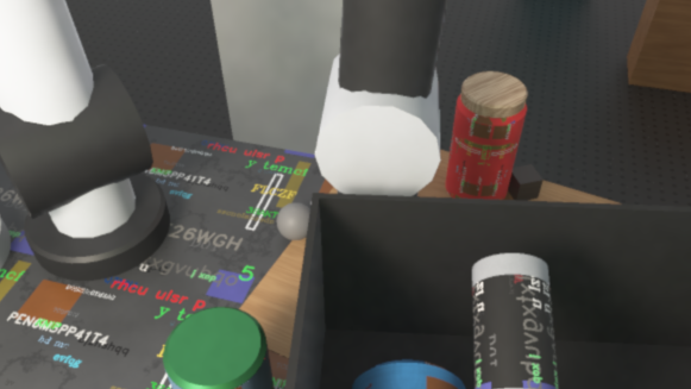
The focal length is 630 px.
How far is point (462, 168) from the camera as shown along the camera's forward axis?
671mm

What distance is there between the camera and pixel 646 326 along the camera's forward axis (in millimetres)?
551

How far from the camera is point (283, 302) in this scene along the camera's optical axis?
23.96 inches

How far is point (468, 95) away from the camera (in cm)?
62.4

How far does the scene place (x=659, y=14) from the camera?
203.7 centimetres

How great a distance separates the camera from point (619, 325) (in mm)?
552

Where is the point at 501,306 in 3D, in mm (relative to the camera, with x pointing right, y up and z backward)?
(99, -71, -398)

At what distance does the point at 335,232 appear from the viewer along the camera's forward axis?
493 mm

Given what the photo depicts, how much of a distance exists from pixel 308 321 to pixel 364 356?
157 millimetres

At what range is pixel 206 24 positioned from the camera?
255.0 cm

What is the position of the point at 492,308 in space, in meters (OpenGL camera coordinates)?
(0.094, -0.073, -0.401)

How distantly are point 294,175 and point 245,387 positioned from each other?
0.352 m

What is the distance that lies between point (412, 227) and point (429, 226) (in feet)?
0.045
